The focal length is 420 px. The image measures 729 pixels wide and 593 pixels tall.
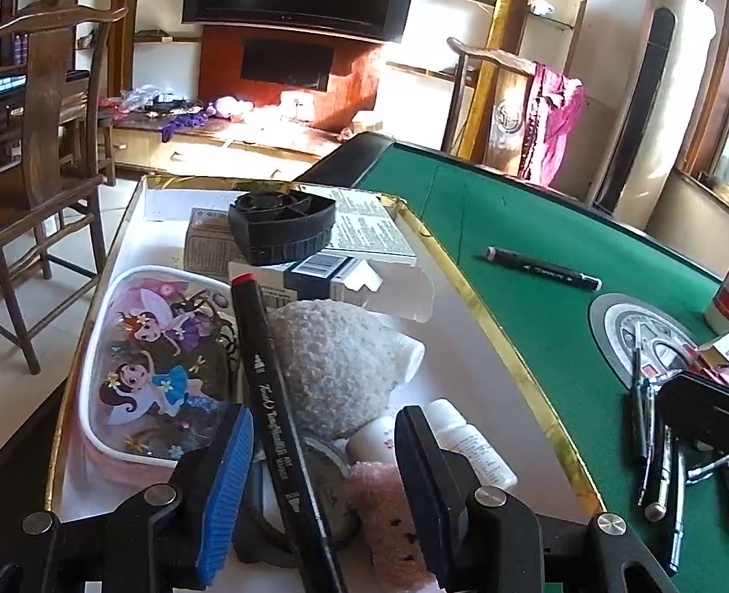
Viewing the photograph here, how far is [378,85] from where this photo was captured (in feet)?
6.877

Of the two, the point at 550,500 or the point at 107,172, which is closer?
the point at 550,500

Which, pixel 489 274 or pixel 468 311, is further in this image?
pixel 489 274

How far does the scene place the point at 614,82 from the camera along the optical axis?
173.9 cm

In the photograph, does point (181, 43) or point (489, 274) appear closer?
point (489, 274)

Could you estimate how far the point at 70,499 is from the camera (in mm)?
129

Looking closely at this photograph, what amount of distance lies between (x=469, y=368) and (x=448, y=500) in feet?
0.663

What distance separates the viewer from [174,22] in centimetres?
196.5

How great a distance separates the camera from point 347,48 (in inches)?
78.43

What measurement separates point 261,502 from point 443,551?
3.84 inches

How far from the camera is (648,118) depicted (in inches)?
60.21

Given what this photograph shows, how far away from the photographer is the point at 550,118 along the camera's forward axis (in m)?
1.147

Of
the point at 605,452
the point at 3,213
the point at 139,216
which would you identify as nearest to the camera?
the point at 605,452

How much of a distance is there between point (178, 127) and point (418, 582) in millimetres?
2336

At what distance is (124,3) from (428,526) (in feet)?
9.660

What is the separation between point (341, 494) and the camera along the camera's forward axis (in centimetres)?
16.1

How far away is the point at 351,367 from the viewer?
0.572ft

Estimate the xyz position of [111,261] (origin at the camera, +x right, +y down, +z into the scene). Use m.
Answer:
(-0.144, -0.022, 0.211)

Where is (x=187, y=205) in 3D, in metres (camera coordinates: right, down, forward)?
(-0.143, -0.077, 0.319)

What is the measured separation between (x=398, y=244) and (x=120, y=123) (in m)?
2.350

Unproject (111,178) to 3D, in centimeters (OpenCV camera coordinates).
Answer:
(-140.9, -69.4, 202.0)

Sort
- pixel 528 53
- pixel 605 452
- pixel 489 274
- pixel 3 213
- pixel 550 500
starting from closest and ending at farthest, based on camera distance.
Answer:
pixel 550 500
pixel 605 452
pixel 489 274
pixel 3 213
pixel 528 53

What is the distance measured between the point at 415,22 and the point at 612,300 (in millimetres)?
2052
